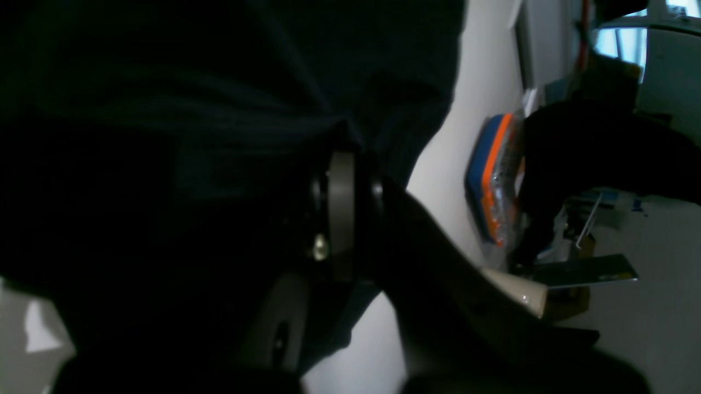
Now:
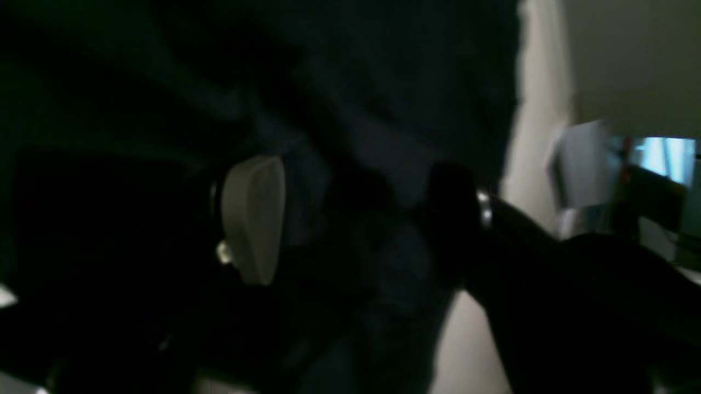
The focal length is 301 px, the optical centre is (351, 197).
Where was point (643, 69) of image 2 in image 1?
out of view
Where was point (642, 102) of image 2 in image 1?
out of view
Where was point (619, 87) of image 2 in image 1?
out of view
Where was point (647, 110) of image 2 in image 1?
out of view
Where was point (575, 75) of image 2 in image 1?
out of view
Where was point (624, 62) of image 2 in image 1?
out of view
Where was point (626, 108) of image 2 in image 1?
out of view
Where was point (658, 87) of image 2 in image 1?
out of view
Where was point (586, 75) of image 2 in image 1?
out of view
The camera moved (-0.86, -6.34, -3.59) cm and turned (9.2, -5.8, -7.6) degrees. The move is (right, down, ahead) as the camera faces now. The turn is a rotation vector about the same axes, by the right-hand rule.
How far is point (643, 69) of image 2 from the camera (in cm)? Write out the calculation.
Same point in image 1: out of view, so can't triangulate
Depth ≈ 36.8 cm
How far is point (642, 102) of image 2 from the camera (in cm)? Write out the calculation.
Same point in image 1: out of view, so can't triangulate
Depth ≈ 39.6 cm
